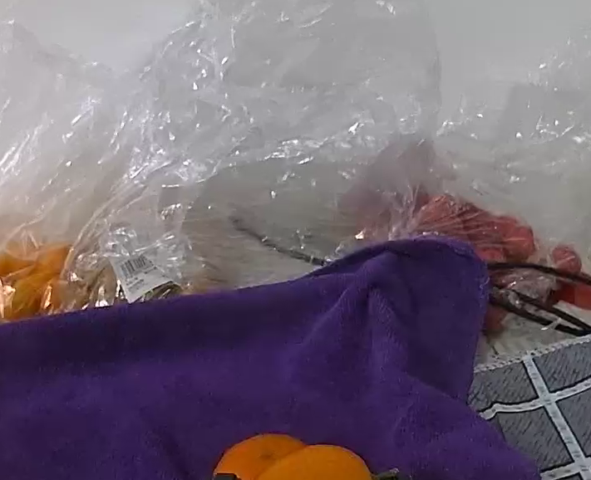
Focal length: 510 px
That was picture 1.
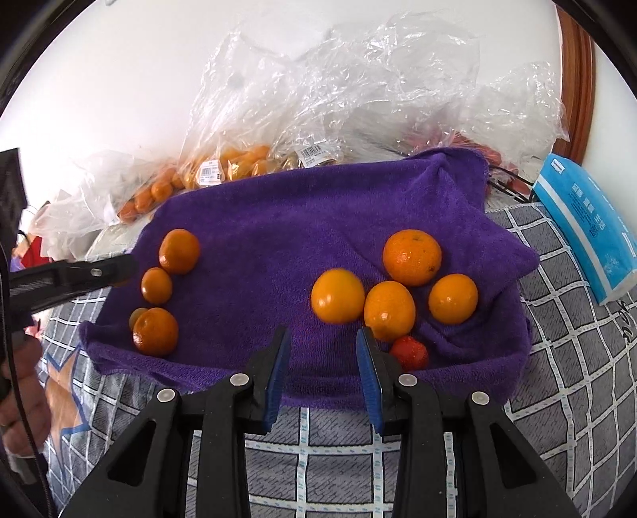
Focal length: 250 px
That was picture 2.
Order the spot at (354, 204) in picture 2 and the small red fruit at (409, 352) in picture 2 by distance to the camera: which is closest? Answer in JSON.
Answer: {"answer": "small red fruit at (409, 352) in picture 2"}
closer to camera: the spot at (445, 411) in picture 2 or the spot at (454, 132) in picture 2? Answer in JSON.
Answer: {"answer": "spot at (445, 411) in picture 2"}
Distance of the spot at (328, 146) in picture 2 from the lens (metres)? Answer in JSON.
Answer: {"answer_m": 0.257}
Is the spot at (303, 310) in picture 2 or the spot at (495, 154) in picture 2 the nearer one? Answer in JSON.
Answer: {"answer": "spot at (303, 310) in picture 2"}
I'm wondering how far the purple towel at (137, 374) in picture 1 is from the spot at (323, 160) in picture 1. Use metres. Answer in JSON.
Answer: {"answer_m": 0.146}
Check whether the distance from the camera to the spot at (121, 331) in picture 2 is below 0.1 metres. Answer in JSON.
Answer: {"answer": false}
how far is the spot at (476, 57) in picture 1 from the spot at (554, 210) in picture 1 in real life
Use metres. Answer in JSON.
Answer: {"answer_m": 0.138}
